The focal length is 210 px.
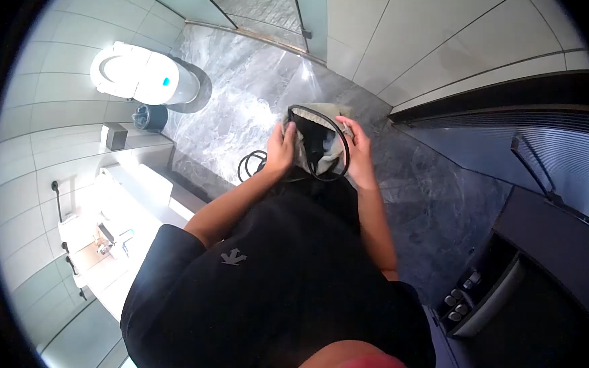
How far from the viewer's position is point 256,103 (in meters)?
1.42

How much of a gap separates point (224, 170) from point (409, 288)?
4.886 ft

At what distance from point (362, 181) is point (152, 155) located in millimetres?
2011

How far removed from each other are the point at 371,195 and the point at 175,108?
6.077ft

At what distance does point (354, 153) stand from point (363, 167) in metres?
0.03

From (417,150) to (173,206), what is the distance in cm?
177.6

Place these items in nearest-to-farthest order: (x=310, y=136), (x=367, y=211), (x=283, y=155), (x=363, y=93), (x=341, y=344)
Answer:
(x=341, y=344)
(x=367, y=211)
(x=283, y=155)
(x=310, y=136)
(x=363, y=93)

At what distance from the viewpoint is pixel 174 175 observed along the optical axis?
5.432 feet

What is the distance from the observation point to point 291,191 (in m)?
0.43

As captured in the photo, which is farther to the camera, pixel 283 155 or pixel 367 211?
pixel 283 155

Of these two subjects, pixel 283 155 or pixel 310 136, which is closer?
pixel 283 155

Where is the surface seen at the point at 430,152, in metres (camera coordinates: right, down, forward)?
(1.020, -0.243, 1.279)

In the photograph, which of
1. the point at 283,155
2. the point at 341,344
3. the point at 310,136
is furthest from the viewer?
the point at 310,136

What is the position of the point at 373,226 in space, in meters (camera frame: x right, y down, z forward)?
(0.151, 0.082, 0.369)

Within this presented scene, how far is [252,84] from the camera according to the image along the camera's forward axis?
1.40m

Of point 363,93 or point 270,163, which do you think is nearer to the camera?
point 270,163

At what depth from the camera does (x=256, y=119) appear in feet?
4.73

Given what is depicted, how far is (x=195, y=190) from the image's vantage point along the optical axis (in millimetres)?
1615

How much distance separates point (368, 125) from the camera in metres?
1.31

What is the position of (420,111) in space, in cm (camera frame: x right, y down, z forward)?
(94.5, -56.2, 126.8)

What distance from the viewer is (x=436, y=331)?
47.56 inches

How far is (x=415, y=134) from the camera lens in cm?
123.3

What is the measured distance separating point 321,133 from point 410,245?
1.54m
